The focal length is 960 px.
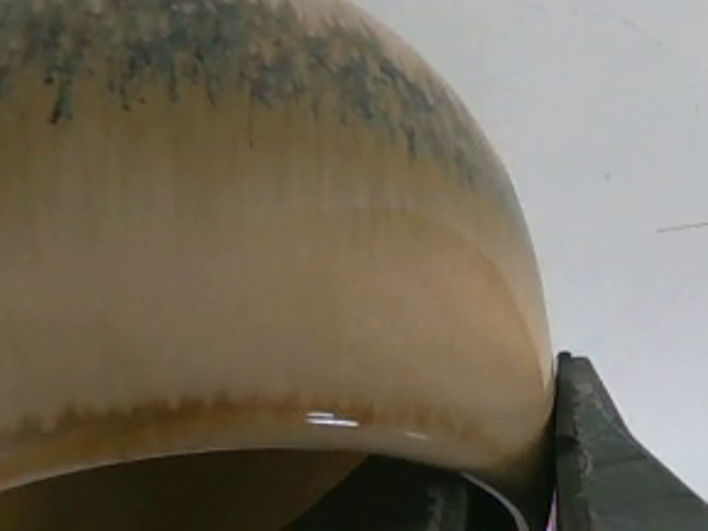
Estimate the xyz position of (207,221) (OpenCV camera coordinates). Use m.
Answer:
(-0.013, -0.004, 0.091)

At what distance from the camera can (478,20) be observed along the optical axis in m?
0.205

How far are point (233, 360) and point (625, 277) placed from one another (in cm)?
18.6

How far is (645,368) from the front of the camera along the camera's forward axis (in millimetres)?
275

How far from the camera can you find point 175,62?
0.324ft

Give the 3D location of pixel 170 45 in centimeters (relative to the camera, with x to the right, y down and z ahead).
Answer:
(-1.8, -2.2, 10.0)

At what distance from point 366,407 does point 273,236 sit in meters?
0.018

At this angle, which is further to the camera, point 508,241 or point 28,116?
point 508,241

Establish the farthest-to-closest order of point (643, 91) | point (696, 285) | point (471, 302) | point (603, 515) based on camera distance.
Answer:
1. point (696, 285)
2. point (643, 91)
3. point (471, 302)
4. point (603, 515)

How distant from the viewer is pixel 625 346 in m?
0.269

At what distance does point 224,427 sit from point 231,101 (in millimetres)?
33

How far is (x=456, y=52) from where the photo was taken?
21.0 centimetres

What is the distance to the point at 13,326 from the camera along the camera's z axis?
87mm

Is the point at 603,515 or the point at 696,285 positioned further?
the point at 696,285

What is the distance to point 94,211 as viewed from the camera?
90 millimetres

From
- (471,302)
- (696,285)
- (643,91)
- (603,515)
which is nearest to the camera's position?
(603,515)

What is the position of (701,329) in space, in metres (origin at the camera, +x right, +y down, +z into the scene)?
(0.100, 0.018, 0.264)

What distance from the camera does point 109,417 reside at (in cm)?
8.3

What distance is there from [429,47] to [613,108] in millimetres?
46

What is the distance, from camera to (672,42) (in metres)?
0.205

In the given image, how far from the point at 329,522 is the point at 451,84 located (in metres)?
0.146

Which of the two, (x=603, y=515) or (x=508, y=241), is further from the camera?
(x=508, y=241)
